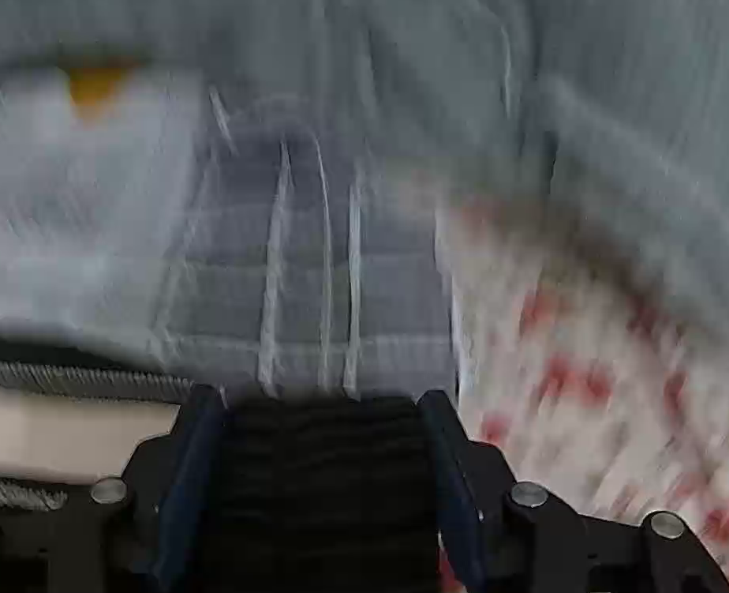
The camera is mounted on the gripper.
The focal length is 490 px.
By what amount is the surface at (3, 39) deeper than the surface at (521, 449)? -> 5.6 cm
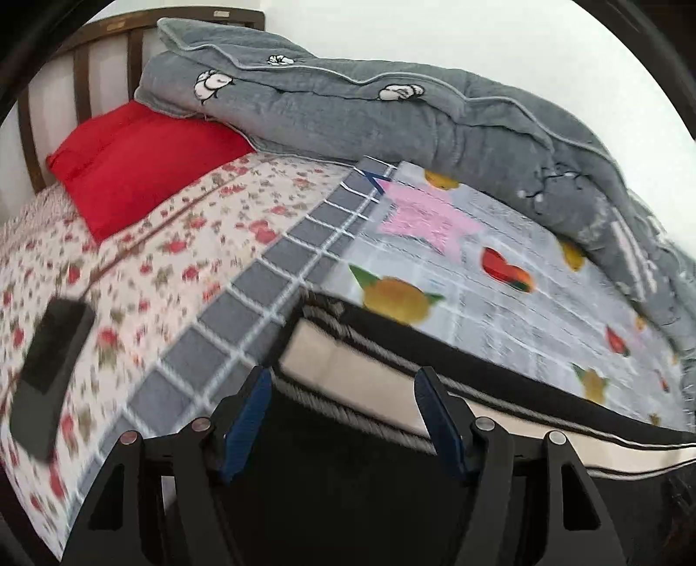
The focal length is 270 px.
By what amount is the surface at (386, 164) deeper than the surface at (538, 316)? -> 10.8 cm
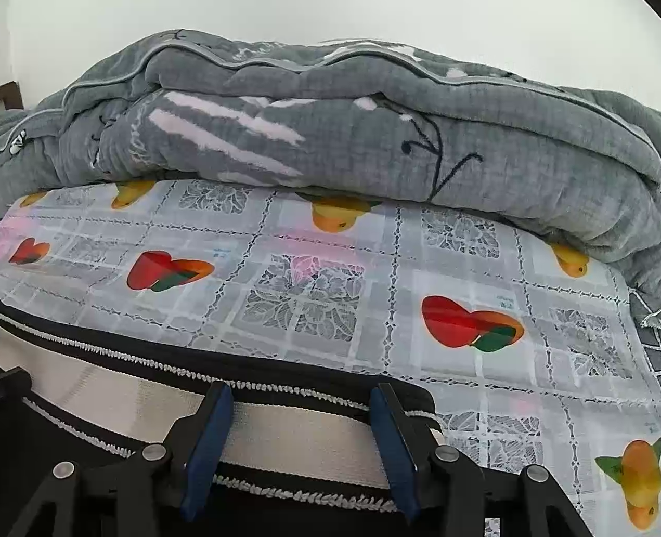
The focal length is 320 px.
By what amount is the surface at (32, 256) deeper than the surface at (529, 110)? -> 5.3 cm
